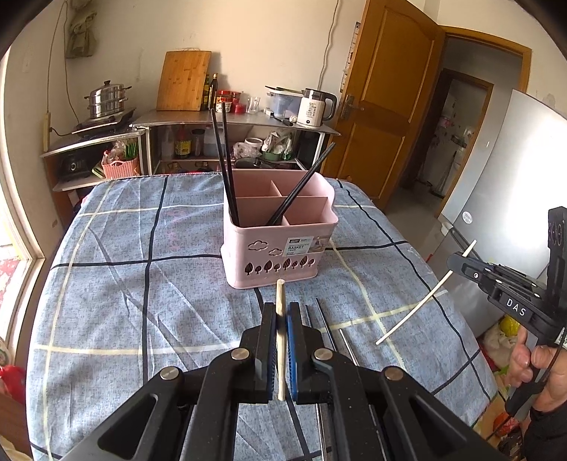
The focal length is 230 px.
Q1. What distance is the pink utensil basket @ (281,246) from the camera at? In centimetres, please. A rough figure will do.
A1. 30 centimetres

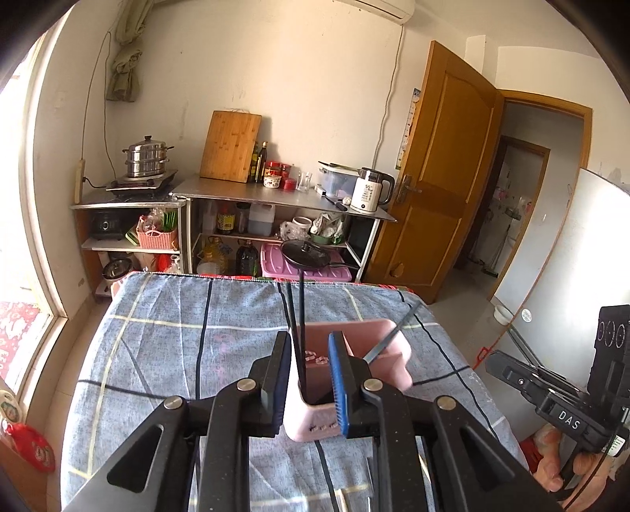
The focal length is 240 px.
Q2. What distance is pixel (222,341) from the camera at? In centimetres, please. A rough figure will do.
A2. 39 centimetres

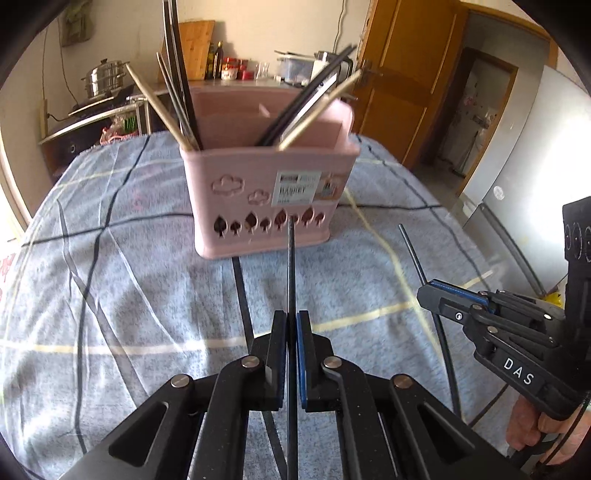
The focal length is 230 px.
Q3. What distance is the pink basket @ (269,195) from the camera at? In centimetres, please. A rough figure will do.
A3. 18 centimetres

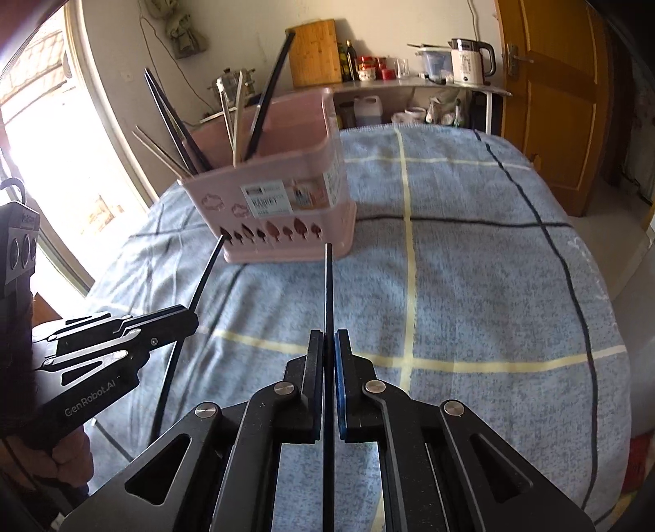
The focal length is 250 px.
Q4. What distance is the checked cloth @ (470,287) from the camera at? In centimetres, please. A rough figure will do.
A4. 18 centimetres

